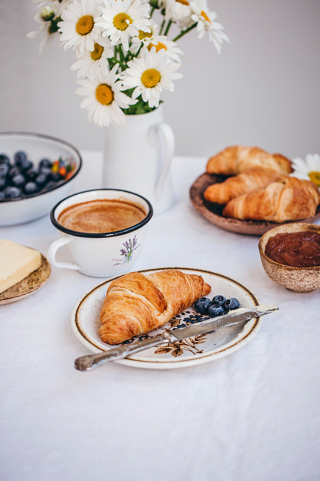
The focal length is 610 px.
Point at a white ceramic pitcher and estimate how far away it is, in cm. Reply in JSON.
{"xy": [141, 158], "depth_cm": 77.3}
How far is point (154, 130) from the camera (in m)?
0.764
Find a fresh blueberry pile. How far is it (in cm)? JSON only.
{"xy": [216, 305], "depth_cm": 59.1}
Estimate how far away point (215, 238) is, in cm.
76.9
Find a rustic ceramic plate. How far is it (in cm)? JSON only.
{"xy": [180, 348], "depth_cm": 55.3}
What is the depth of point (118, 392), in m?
0.530
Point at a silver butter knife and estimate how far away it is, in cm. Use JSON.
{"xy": [173, 336], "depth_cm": 54.3}
